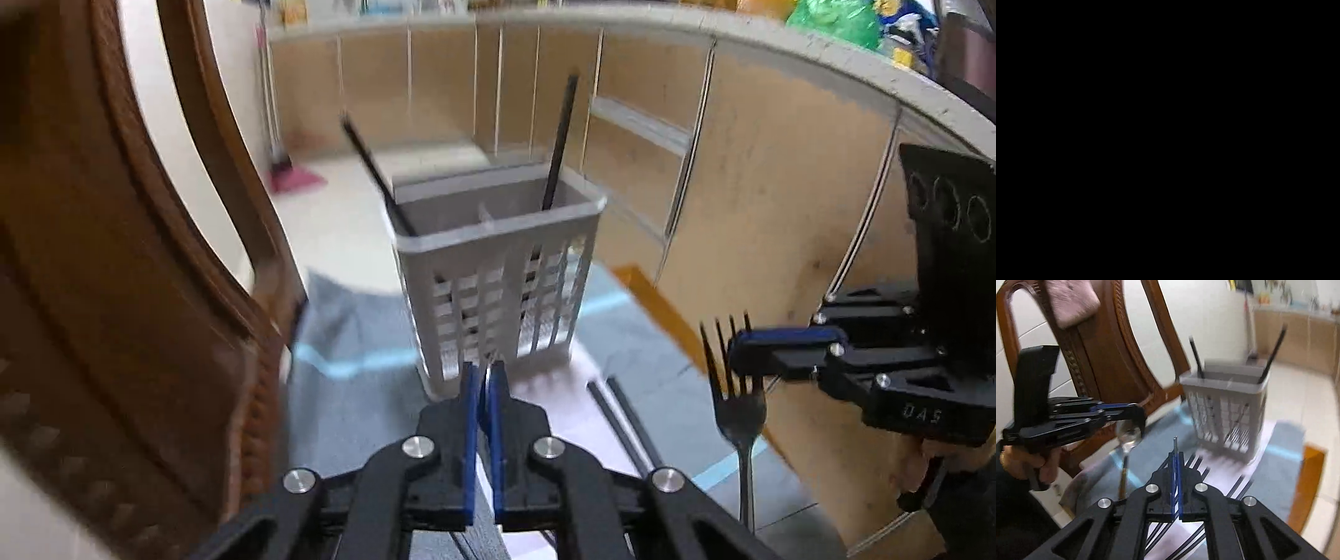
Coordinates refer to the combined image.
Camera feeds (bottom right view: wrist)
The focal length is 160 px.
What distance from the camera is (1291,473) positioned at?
19.7 cm

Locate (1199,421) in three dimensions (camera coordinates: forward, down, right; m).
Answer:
(0.292, 0.003, 0.060)

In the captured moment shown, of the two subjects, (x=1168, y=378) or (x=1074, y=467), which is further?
(x=1168, y=378)

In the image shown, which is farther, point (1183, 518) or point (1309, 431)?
point (1309, 431)

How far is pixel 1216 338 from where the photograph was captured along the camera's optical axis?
3.674ft

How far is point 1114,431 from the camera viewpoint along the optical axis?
33.1 cm

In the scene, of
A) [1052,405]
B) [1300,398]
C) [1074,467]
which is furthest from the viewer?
[1300,398]

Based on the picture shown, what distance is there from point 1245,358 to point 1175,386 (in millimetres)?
1567

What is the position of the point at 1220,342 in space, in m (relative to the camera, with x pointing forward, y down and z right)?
(1.168, -0.664, 0.443)

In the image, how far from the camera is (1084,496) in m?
0.281

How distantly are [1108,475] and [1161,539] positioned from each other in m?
0.193

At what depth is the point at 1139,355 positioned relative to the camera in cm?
33.3

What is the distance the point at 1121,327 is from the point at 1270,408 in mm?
1113

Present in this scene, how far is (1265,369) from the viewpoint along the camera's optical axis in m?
0.190

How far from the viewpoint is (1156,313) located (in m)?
0.336

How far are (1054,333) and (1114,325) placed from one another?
13.5 cm

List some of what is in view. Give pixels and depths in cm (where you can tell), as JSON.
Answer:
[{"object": "carved wooden chair", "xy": [1097, 336], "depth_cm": 27.0}, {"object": "metal spoon", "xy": [1129, 439], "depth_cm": 19.8}, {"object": "pink fluffy cloth", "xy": [1068, 288]}]

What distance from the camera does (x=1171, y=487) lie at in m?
0.084
